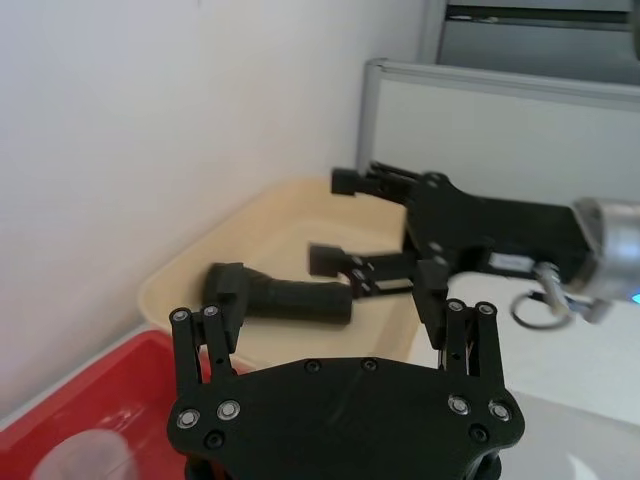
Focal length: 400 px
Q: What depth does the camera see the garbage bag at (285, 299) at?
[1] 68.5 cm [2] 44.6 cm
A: [2] 44.6 cm
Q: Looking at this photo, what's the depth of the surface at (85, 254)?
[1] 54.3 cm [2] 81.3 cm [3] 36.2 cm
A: [3] 36.2 cm
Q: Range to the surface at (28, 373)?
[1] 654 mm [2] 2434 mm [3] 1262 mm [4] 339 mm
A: [4] 339 mm
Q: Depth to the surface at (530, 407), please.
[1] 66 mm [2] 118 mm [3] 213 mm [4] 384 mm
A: [4] 384 mm
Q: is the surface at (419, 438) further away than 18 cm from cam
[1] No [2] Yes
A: [1] No
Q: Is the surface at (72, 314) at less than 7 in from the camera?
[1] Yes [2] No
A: [2] No
